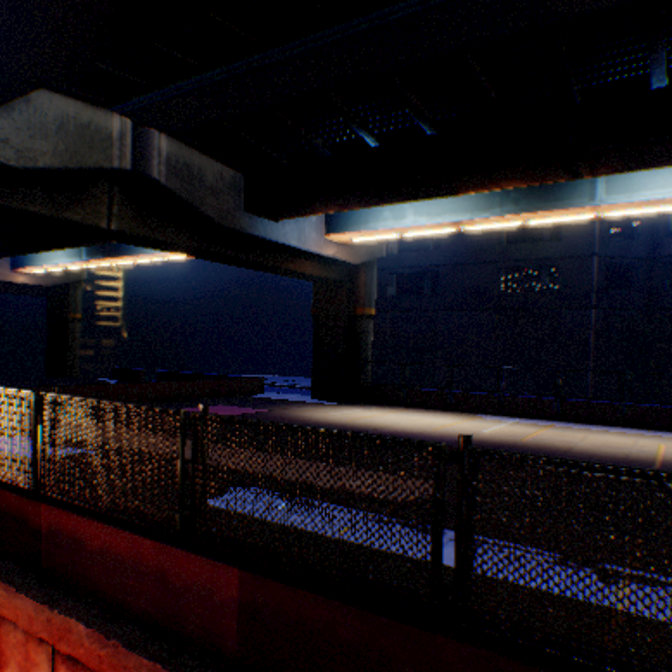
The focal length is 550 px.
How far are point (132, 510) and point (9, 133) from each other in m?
11.1

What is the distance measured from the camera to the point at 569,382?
111 ft

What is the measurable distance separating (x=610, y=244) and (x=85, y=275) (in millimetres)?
36881

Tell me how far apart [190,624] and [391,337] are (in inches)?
1408

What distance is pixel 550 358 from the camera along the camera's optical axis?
3445cm

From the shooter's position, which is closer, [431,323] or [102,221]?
[102,221]

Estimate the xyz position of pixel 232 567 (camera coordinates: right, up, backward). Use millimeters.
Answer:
(-895, -1991, -4598)

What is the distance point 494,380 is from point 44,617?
1310 inches

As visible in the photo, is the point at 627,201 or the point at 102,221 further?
the point at 627,201

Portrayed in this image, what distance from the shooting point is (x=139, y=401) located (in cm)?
2482

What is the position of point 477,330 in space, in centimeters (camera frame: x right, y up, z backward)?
(905, 28, -3671)

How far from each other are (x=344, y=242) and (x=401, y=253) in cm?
1471

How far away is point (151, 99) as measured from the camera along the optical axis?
17259mm

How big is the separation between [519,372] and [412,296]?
8769 millimetres

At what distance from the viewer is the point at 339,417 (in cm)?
2244

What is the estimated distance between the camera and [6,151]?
491 inches

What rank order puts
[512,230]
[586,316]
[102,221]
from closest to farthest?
1. [102,221]
2. [586,316]
3. [512,230]

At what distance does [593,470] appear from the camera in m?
3.32

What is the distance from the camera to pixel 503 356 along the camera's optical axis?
35.8 m

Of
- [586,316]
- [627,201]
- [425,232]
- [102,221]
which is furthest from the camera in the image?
[586,316]

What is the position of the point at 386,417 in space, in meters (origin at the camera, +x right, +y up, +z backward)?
(2.03, -3.40, -23.05)

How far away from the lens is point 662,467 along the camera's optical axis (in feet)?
48.2

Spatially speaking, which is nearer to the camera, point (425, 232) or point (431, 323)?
point (425, 232)
